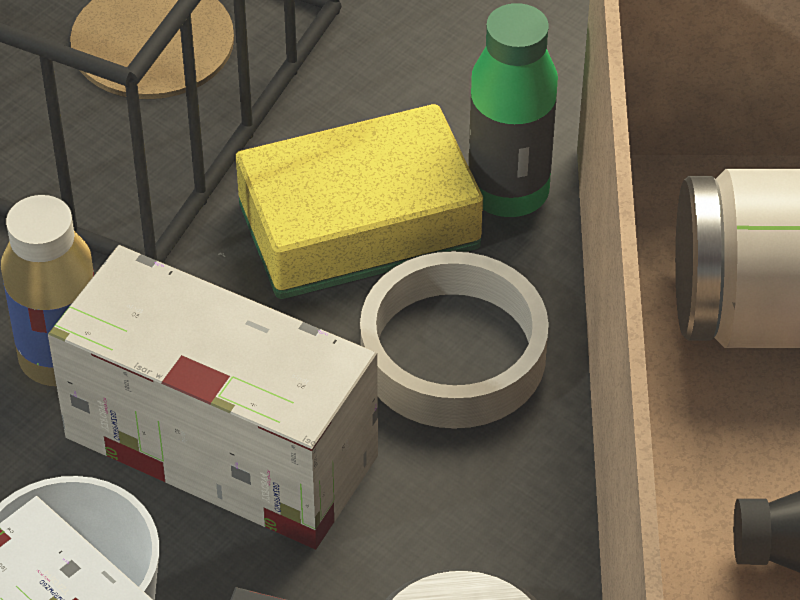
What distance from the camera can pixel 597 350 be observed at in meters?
1.165

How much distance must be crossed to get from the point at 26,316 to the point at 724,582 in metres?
0.348

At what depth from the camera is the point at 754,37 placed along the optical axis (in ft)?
4.048

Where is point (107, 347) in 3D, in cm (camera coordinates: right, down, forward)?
(-13.2, 2.1, 111.8)

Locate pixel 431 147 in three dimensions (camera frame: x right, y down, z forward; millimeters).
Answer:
(16, -77, 1254)

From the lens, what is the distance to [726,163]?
1.297m

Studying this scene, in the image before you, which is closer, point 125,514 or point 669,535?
point 125,514

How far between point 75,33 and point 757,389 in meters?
0.427

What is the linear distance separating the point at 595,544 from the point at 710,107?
0.256 metres

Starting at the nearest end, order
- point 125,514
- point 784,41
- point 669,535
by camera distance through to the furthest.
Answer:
point 125,514 < point 669,535 < point 784,41

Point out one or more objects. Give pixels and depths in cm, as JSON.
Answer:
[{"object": "coaster", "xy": [132, 28], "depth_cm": 135.8}]

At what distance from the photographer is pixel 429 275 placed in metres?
1.229

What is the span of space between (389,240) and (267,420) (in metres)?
0.171

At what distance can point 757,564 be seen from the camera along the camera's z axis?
111.8 centimetres

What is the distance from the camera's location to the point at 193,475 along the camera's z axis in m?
1.151

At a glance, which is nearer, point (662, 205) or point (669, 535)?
point (669, 535)

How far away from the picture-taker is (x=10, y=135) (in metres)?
1.312

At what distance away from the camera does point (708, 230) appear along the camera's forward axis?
3.808 feet
